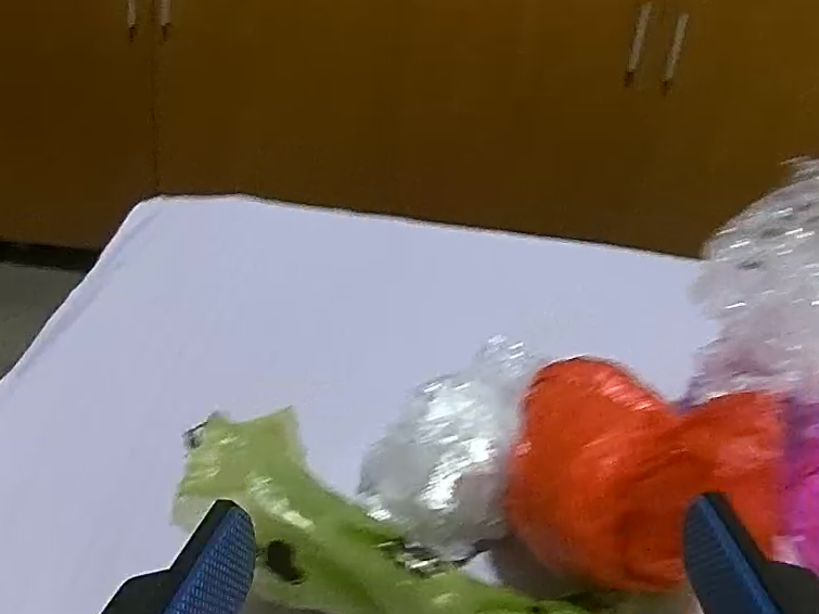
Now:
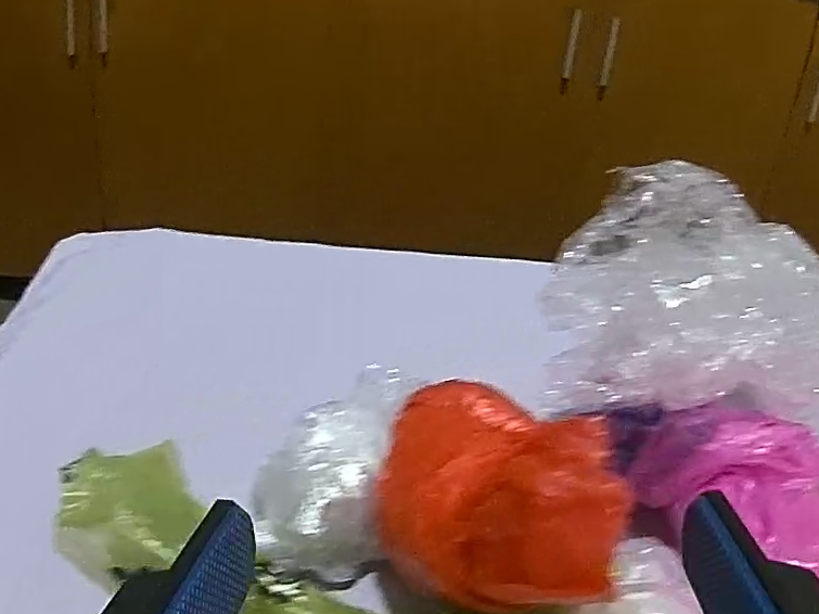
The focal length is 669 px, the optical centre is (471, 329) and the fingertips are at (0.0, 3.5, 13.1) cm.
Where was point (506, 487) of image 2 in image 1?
[683, 459]
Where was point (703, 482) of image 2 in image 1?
[812, 469]
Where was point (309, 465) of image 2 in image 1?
[439, 438]
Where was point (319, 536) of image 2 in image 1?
[448, 511]
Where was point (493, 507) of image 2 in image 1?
[661, 479]
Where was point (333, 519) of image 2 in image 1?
[465, 493]
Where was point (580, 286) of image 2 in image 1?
[740, 275]
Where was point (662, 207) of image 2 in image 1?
out of view
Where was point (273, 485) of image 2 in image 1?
[392, 458]
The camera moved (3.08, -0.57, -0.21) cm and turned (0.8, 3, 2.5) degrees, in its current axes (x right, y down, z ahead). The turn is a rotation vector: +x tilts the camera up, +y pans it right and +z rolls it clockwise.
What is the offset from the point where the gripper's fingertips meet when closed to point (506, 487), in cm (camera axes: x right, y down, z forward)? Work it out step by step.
Same point in image 1: (683, 459)
Lens distortion: small
With the camera's turn undone = (683, 459) rotated by (-0.8, -3, -2.5) degrees = (651, 458)
Shift in x = 651 - 506 = 145 px
Pixels from centre = 651 - 471 = 180 px
Depth = (focal length * move right - pixels from centre * move ahead) / shift = (669 * 3.08 - 180 * (-0.21)) / 145 = (2060.52 - (-37.8)) / 145 = 2098.32 / 145 = 14.5 cm
Right of the camera = (x - centre x) * depth / focal length = (506 - 471) * 14.5 / 669 = 0.8 cm
Down from the camera = (y - centre y) * depth / focal length = (487 - 329) * 14.5 / 669 = 3.4 cm
From the fingertips = (right, down, depth) - fingertips = (0.8, 3.4, 14.5) - (0.0, 3.5, 13.1) = (0.8, -0.1, 1.4) cm
Between the fingers? maybe
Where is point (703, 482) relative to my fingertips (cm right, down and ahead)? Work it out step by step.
Same point in image 1: (812, 469)
Lens distortion: too large to triangulate
Depth ≈ 21.9 cm
Right of the camera ≈ 8.1 cm
Down from the camera ≈ 5.3 cm
From the fingertips = (right, down, depth) - fingertips = (8.1, 5.3, 21.9) - (0.0, 3.5, 13.1) = (8.1, 1.8, 8.8) cm
Between the fingers? no
